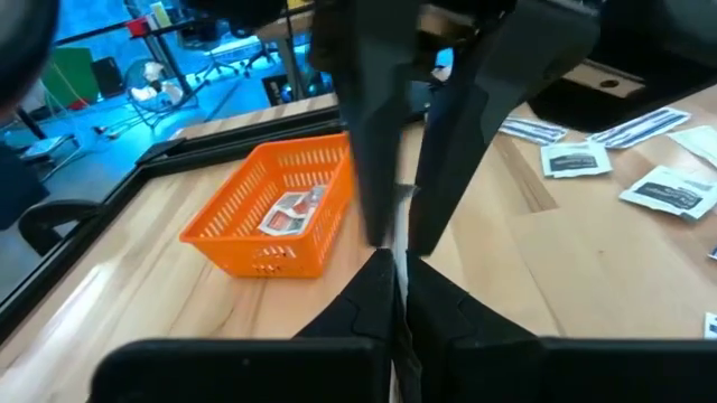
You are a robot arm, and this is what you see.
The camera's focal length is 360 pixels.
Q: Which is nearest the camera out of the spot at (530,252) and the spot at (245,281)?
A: the spot at (530,252)
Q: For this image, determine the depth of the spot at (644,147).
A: approximately 13.1 inches
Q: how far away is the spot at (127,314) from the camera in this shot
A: approximately 12.5 inches
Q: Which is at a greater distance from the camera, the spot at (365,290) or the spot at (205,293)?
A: the spot at (205,293)
